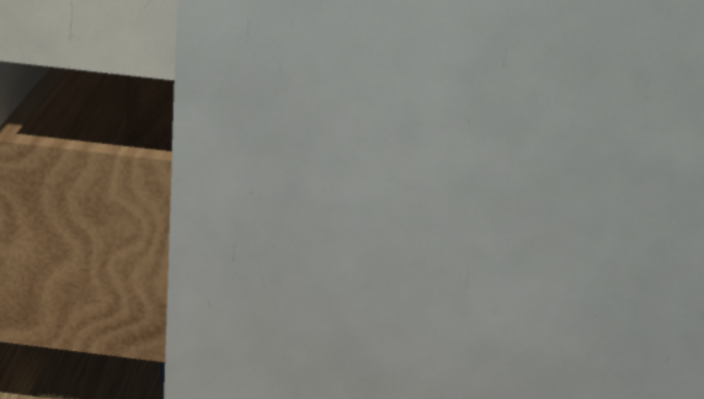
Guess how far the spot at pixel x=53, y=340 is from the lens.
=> 461 millimetres
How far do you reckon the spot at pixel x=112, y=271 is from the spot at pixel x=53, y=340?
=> 44 millimetres
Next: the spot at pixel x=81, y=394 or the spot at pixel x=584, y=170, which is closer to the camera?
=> the spot at pixel x=584, y=170
